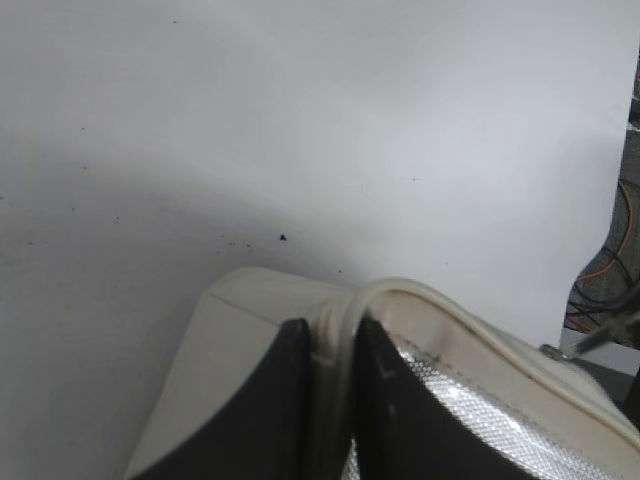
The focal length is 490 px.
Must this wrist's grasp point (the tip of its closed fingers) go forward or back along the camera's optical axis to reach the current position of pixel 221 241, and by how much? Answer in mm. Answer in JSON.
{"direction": "forward", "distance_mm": 138}

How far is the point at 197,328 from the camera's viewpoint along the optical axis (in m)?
0.244

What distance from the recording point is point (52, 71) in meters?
0.240

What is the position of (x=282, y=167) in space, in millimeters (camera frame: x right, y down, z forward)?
(-22, -31, 275)

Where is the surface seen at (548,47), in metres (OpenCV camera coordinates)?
(0.164, -0.126, 0.357)

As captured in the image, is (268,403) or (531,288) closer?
(268,403)

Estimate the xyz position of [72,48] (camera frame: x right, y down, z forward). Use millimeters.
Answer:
(-122, -86, 244)

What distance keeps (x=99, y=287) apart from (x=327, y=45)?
0.604 feet

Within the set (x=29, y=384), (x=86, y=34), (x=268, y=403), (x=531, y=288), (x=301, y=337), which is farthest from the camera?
(x=531, y=288)

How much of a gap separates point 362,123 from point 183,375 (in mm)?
172

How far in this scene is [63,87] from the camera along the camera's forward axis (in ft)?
0.790

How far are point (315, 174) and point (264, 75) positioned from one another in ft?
0.205

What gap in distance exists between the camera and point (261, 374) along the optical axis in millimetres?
90

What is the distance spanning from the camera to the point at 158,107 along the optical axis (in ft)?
0.837

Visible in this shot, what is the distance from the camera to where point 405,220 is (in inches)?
11.76

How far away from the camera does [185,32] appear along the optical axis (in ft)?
0.868

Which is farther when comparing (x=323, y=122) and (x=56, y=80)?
(x=323, y=122)

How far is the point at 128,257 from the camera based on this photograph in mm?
242

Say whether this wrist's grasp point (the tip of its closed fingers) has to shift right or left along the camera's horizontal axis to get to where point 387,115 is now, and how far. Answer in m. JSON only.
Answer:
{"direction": "right", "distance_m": 0.038}

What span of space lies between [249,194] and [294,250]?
0.039 meters

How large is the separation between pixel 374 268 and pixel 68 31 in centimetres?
20.2

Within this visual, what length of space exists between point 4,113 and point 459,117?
10.04 inches

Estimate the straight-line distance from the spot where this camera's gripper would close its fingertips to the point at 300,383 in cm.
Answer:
3.1

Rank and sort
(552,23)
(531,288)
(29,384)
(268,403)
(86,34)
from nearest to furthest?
1. (268,403)
2. (29,384)
3. (86,34)
4. (531,288)
5. (552,23)

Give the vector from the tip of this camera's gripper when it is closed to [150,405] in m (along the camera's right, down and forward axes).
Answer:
(-0.084, 0.052, 0.117)

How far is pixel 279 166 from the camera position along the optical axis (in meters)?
0.275

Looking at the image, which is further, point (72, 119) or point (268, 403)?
point (72, 119)
